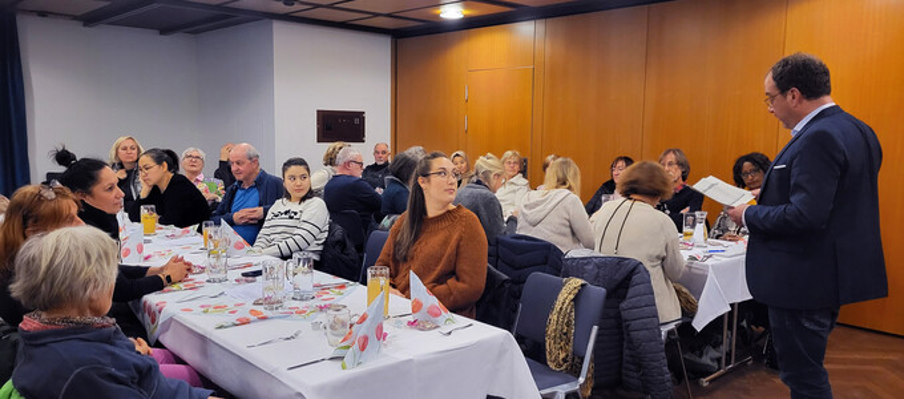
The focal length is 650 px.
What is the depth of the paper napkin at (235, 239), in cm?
352.5
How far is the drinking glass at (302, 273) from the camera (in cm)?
263.7
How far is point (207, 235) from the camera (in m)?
3.40
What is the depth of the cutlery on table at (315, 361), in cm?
191.2
